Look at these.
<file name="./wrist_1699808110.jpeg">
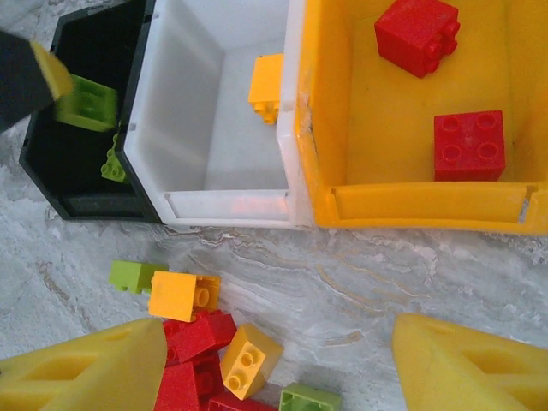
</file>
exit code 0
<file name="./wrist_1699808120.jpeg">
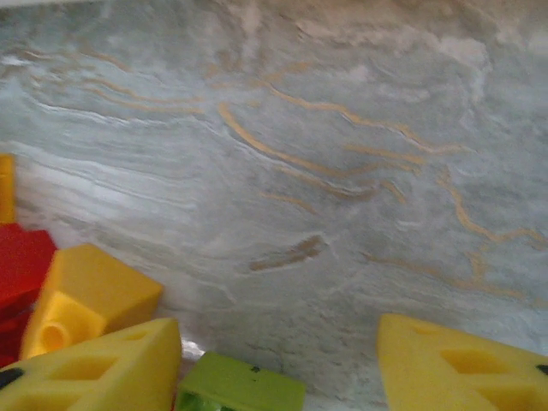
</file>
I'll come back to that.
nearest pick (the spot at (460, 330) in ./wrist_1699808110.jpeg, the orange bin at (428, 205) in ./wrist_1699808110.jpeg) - The spot at (460, 330) in ./wrist_1699808110.jpeg
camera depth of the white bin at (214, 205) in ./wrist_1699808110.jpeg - 23cm
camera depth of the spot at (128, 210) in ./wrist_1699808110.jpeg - 27cm
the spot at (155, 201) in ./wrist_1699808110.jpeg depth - 24cm
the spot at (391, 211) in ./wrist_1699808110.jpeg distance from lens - 18cm
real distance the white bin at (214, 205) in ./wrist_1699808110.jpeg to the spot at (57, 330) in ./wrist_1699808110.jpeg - 22cm
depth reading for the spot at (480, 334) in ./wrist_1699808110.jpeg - 8cm
